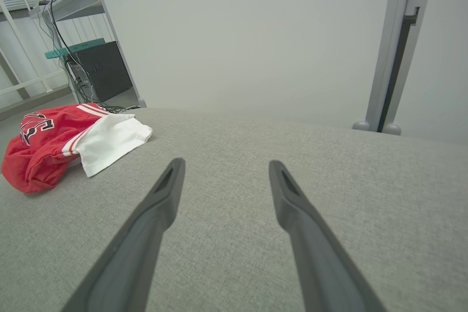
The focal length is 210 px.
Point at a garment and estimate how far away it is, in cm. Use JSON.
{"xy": [71, 131], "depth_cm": 33.5}
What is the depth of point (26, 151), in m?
0.287
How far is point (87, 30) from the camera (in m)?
2.594
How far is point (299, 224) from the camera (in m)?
0.073
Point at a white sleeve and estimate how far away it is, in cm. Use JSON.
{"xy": [117, 133], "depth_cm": 36.6}
